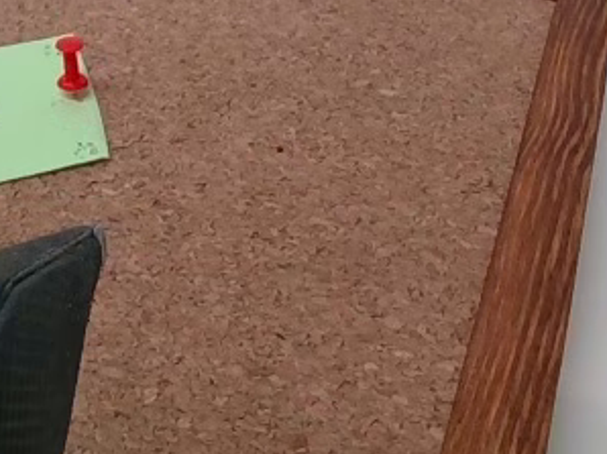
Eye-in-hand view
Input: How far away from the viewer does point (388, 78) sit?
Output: The depth is 21.5 centimetres.
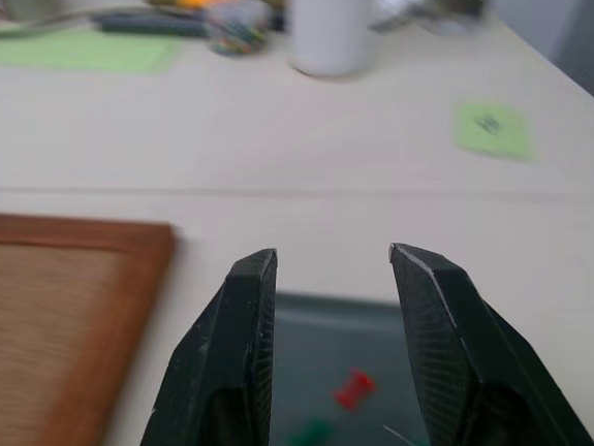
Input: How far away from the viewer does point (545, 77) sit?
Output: The depth is 39.6 centimetres.
